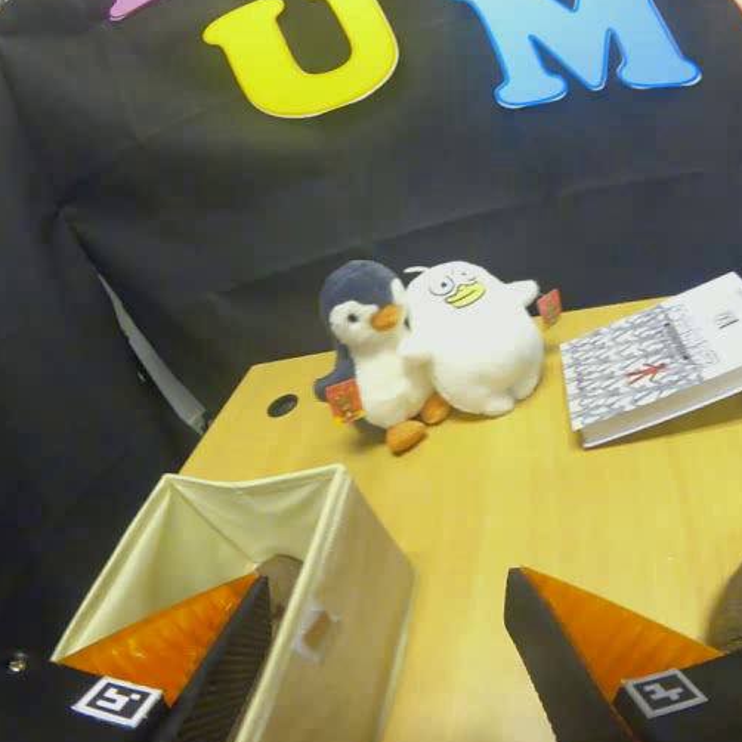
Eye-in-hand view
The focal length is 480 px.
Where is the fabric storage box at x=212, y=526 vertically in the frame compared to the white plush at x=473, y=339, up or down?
Down
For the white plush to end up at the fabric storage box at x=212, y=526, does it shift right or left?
Left
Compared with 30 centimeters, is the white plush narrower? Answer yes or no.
Yes
